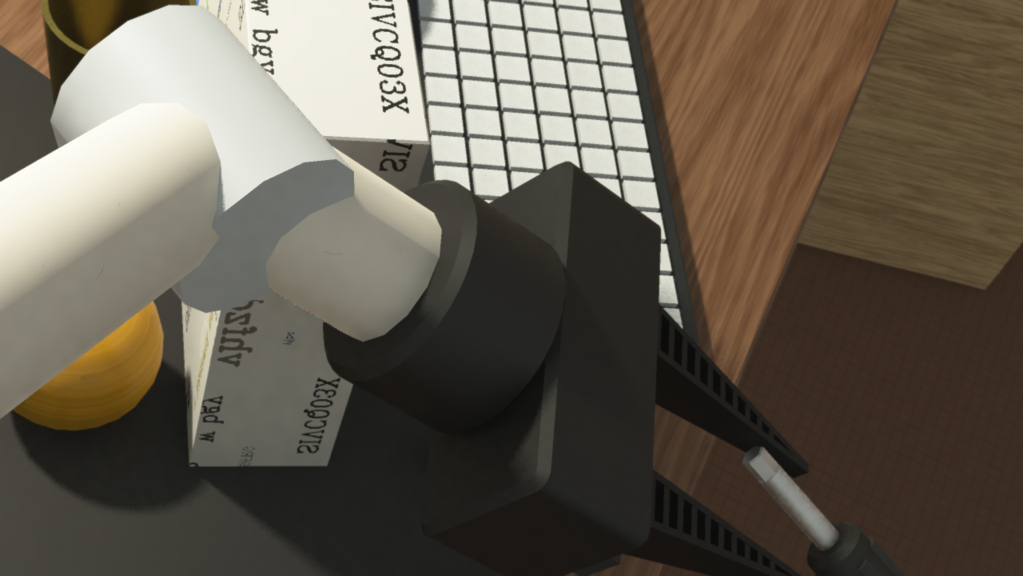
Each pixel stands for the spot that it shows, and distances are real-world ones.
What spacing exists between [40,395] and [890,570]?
0.332 m

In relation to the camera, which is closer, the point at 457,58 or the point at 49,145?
the point at 49,145

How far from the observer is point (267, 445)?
734mm

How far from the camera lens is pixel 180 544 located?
0.718m

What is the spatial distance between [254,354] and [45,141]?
207 mm

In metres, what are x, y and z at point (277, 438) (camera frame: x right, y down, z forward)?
(-0.096, 0.062, 0.731)

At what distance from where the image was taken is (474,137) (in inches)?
34.18

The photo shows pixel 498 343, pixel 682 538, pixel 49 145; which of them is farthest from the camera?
pixel 49 145

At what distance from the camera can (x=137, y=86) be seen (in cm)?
47.3

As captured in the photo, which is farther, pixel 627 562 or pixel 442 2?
pixel 442 2

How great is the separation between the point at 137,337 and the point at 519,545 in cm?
23.3

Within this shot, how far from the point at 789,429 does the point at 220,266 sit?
1.415 meters

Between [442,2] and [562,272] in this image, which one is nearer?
[562,272]

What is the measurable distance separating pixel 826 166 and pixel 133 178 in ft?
1.872

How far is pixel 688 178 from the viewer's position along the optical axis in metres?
0.909

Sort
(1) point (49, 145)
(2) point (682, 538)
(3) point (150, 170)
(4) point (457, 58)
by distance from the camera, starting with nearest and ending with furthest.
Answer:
(3) point (150, 170) < (2) point (682, 538) < (1) point (49, 145) < (4) point (457, 58)

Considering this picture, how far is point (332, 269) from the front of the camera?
19.68 inches

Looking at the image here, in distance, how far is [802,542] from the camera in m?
1.759

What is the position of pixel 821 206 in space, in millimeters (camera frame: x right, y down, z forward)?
(338, -89, 1938)

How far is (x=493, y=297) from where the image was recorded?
514mm

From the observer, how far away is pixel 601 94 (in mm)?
903

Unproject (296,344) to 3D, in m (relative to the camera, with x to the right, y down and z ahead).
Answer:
(-0.082, 0.021, 0.676)

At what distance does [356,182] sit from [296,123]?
0.032 m
